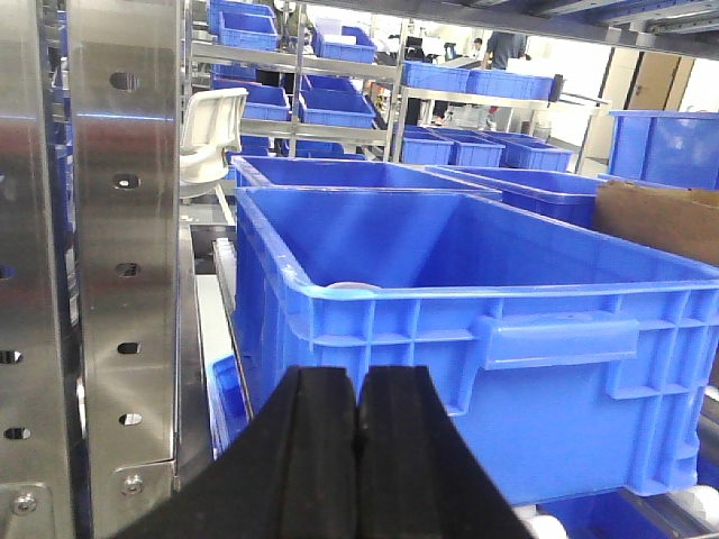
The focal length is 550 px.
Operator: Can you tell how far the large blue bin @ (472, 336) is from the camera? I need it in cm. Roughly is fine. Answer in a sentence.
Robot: In this image, the depth of the large blue bin @ (472, 336) is roughly 31cm.
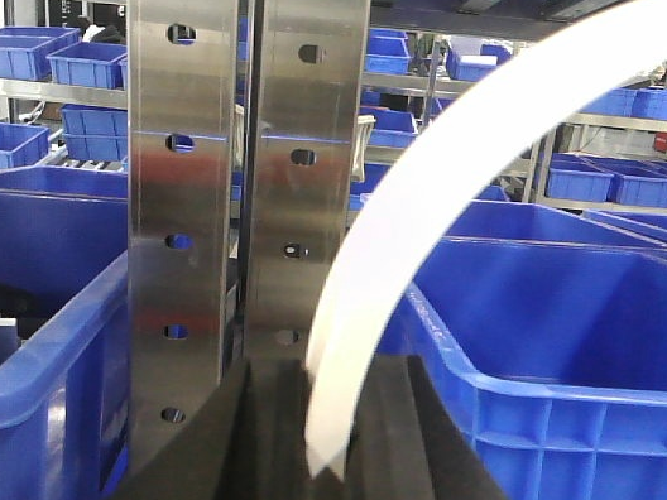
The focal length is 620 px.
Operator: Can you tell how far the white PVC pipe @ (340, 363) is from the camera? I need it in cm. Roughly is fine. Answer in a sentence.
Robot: In this image, the depth of the white PVC pipe @ (340, 363) is roughly 10cm.
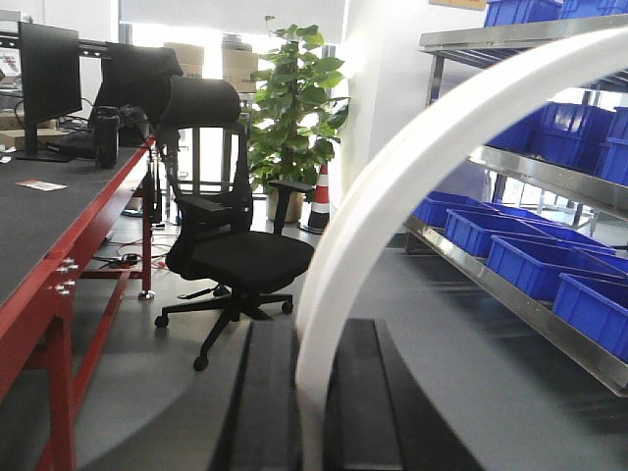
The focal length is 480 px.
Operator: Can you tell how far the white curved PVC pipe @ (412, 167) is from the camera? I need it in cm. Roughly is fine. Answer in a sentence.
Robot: In this image, the depth of the white curved PVC pipe @ (412, 167) is roughly 8cm.
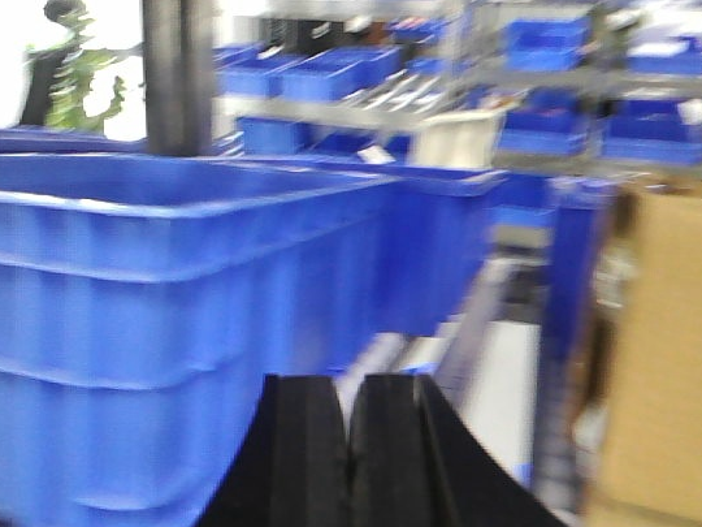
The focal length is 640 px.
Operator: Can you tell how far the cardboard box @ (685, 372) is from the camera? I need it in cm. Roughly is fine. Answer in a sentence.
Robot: In this image, the depth of the cardboard box @ (685, 372) is roughly 31cm.
